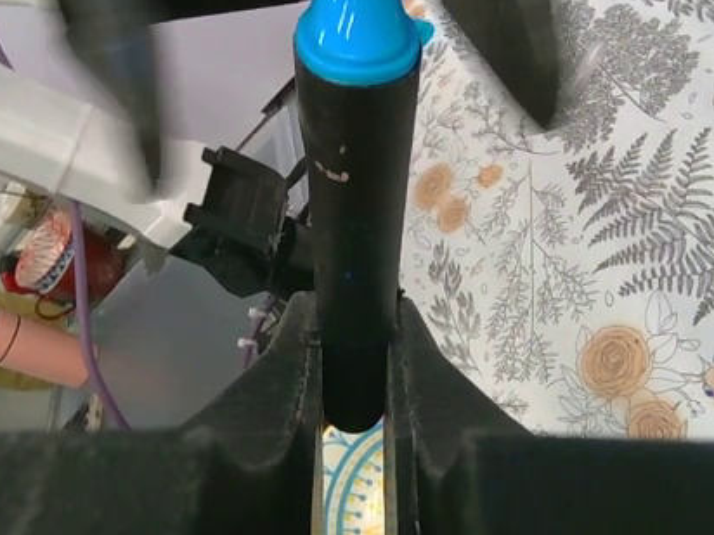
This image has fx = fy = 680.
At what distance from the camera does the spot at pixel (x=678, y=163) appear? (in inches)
14.7 in.
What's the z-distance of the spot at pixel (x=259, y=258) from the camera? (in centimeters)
49.1 cm.
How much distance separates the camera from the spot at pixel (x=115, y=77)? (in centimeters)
9.8 cm.
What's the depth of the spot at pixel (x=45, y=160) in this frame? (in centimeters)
41.7 cm.
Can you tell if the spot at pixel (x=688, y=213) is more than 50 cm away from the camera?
No.
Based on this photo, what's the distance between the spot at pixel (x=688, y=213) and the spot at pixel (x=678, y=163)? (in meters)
0.034 m.
